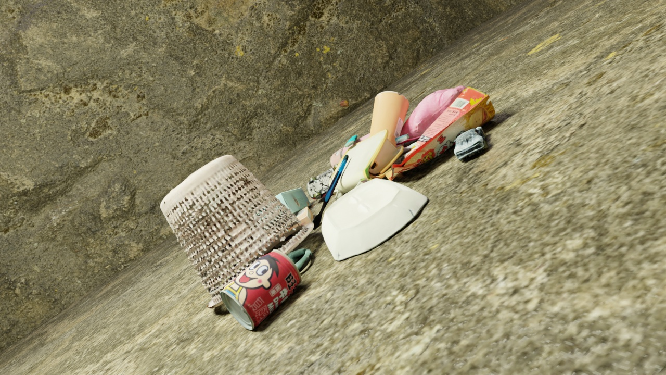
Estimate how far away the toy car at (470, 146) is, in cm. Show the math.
Edges: (453, 150), (485, 137)
Physical size ~ 5.5 cm
Size in the image = sqrt((485 - 453)**2 + (150 - 137)**2) = 35 px
Focal length ~ 480 px
Depth = focal length * physical size / size in the image = 480 * 5.5 / 35 = 75.4 cm
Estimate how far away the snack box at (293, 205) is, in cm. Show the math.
Edges: (282, 192), (311, 222)
Physical size ~ 9.3 cm
Size in the image = sqrt((311 - 282)**2 + (222 - 192)**2) = 42 px
Depth = focal length * physical size / size in the image = 480 * 9.3 / 42 = 106.3 cm
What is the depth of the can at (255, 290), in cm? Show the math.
Edges: (231, 314), (291, 260)
Physical size ~ 10.8 cm
Size in the image = sqrt((291 - 231)**2 + (314 - 260)**2) = 81 px
Depth = focal length * physical size / size in the image = 480 * 10.8 / 81 = 64.0 cm
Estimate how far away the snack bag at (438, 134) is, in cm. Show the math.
Edges: (477, 89), (391, 180)
Physical size ~ 21.9 cm
Size in the image = sqrt((477 - 391)**2 + (180 - 89)**2) = 125 px
Depth = focal length * physical size / size in the image = 480 * 21.9 / 125 = 84.1 cm
